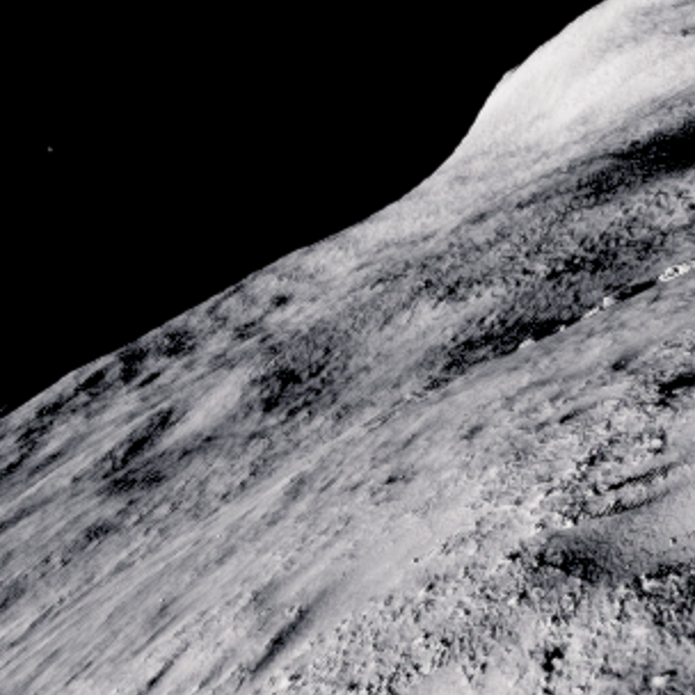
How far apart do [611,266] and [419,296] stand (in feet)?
107

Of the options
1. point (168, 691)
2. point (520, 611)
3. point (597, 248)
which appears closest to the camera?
point (520, 611)

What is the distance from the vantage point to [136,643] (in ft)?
28.7

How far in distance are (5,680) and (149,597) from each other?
183 inches

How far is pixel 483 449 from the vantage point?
6.89 metres

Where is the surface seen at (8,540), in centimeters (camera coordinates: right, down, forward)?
(-2780, 1636, 6515)

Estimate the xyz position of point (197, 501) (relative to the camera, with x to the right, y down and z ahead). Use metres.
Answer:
(-7.67, 8.28, 39.97)

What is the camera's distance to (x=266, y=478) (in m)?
33.4

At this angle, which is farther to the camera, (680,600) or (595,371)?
(595,371)

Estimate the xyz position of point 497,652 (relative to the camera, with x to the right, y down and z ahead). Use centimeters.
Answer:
(55, 112, 258)

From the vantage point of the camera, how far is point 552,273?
5466 cm

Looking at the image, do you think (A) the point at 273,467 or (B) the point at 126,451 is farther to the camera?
(B) the point at 126,451

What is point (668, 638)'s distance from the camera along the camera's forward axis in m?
1.95

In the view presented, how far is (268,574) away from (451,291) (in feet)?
217

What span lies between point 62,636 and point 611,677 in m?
16.2

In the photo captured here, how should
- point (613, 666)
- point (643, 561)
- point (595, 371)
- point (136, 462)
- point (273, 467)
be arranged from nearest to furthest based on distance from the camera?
point (613, 666), point (643, 561), point (595, 371), point (273, 467), point (136, 462)

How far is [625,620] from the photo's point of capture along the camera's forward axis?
2.20 meters

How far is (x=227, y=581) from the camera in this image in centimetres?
872

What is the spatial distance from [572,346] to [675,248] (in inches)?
1447

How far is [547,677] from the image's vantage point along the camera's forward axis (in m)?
2.19

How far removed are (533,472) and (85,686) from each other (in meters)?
5.96

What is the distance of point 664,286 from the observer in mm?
11998
